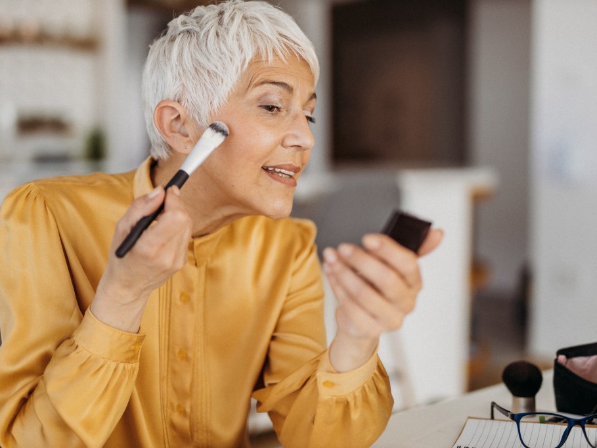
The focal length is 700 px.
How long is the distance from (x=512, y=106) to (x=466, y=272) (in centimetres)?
259

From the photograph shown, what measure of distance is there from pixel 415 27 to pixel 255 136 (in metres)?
4.95

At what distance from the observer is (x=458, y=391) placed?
2.93 m

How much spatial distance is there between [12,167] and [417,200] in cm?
228

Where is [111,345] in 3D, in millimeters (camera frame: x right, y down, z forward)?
(-210, 137, 796)

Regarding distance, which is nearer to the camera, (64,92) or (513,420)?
(513,420)

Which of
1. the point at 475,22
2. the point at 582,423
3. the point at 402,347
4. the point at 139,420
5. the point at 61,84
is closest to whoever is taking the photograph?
the point at 582,423

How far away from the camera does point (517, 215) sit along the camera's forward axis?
5.21 metres

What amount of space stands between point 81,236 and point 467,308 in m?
2.24

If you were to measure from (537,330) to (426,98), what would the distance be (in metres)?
2.55

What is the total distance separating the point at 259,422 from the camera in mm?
2381

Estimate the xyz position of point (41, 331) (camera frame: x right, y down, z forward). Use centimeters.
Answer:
(-32, 13, 87)

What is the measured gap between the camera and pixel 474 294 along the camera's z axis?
4521mm

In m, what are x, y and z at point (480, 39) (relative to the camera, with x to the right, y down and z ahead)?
(1.36, -1.39, 5.25)

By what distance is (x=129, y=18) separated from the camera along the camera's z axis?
475 cm

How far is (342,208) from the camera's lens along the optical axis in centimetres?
250

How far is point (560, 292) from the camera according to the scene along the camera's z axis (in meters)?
3.42

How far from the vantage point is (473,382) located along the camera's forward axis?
10.4 ft

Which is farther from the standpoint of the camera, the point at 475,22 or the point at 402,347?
the point at 475,22

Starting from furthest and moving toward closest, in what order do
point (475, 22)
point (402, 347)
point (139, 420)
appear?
point (475, 22) > point (402, 347) > point (139, 420)

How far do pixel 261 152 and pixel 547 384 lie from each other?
2.07 ft

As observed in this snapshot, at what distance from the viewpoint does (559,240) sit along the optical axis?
3403mm

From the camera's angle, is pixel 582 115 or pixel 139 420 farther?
pixel 582 115
